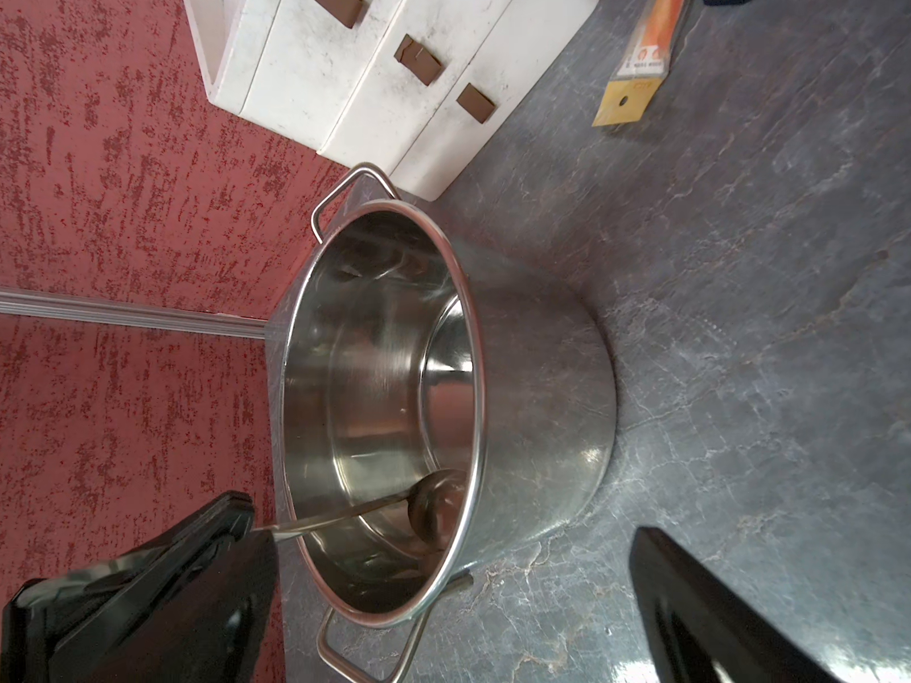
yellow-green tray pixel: not found
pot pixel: x=547, y=413
